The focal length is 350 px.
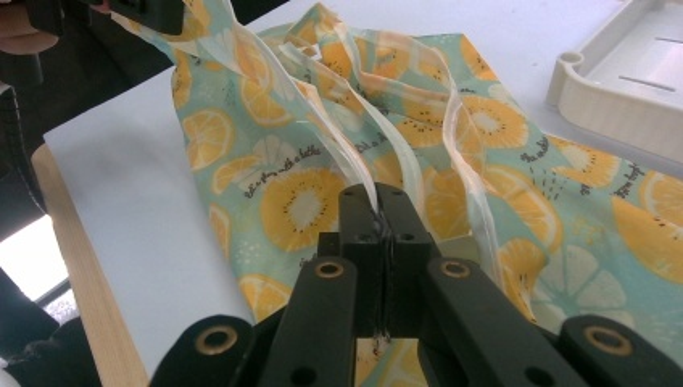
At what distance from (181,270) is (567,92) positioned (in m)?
0.296

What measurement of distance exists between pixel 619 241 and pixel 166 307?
10.21 inches

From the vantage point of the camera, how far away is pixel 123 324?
0.757ft

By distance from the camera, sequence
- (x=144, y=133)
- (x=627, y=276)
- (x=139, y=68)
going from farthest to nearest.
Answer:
(x=139, y=68)
(x=144, y=133)
(x=627, y=276)

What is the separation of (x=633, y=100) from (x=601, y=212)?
0.305 ft

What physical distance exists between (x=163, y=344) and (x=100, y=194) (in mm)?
172

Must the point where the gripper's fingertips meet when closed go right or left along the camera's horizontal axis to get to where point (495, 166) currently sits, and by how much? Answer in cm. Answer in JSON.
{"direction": "right", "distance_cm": 6.9}

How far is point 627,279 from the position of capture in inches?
6.00

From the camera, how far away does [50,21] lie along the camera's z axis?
0.198m

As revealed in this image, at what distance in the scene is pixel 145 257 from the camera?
0.260m

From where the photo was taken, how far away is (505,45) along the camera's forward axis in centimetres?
33.1

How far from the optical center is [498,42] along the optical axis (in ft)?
1.104

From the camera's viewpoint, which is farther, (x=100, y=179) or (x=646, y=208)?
(x=100, y=179)

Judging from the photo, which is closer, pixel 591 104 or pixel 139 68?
pixel 591 104

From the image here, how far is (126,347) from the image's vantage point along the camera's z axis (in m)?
0.220

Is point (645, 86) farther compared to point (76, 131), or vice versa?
point (76, 131)

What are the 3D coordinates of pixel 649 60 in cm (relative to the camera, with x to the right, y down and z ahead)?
(24.4, -10.5, 27.5)

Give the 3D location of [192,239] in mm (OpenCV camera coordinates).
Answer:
(-111, 35, 262)

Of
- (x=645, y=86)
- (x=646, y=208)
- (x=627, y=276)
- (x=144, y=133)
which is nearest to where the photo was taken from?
(x=627, y=276)

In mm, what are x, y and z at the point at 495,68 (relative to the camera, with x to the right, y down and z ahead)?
(139, -112, 313)

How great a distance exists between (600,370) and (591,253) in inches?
5.31

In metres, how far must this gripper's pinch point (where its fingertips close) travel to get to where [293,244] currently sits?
0.069

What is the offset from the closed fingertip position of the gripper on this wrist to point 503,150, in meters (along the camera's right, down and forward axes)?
(0.075, -0.028, 0.067)

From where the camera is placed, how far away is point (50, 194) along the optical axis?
327mm

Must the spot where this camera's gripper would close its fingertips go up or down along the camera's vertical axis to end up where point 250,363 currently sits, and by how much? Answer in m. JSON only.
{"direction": "down", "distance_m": 0.019}

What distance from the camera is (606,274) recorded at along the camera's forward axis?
6.08 inches

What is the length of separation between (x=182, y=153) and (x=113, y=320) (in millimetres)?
152
